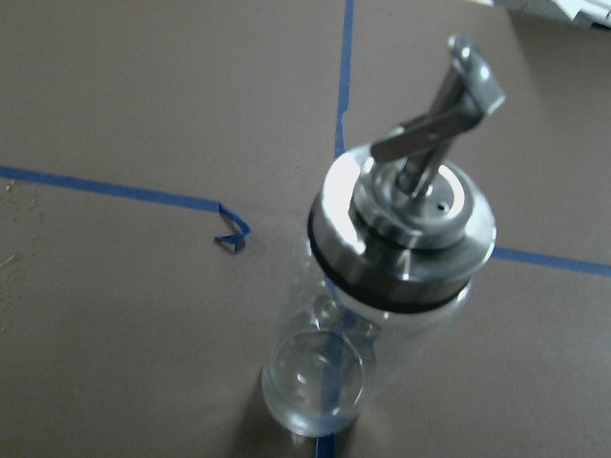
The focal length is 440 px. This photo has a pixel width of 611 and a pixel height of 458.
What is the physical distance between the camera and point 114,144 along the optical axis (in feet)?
1.09

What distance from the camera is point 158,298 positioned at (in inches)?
10.56

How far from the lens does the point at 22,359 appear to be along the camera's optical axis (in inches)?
9.28

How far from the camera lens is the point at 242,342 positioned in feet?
0.86

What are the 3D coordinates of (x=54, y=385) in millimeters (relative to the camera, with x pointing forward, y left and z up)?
(231, 132, -83)

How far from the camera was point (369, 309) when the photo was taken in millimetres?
139

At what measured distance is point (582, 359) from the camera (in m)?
0.29

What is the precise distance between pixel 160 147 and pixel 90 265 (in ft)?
0.36

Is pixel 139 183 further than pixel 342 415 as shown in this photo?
Yes

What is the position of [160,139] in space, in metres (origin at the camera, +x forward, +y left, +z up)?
(0.342, 0.113, 0.068)

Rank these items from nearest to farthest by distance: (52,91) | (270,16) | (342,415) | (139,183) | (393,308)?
(393,308)
(342,415)
(139,183)
(52,91)
(270,16)

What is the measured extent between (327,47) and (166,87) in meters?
0.17

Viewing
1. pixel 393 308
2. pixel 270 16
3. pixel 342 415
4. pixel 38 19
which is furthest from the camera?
pixel 270 16

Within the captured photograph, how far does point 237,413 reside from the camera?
0.782ft

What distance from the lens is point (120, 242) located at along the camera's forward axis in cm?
28.5

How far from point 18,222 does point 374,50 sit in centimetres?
36.4

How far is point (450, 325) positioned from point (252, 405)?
13.8cm

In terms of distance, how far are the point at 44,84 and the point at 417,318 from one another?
0.36 m

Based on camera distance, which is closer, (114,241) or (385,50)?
(114,241)

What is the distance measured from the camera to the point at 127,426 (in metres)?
0.23

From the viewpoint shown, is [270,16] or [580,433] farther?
[270,16]

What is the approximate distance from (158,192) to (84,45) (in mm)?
181

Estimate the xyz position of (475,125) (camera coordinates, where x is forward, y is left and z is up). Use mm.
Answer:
(107, -41, 25)
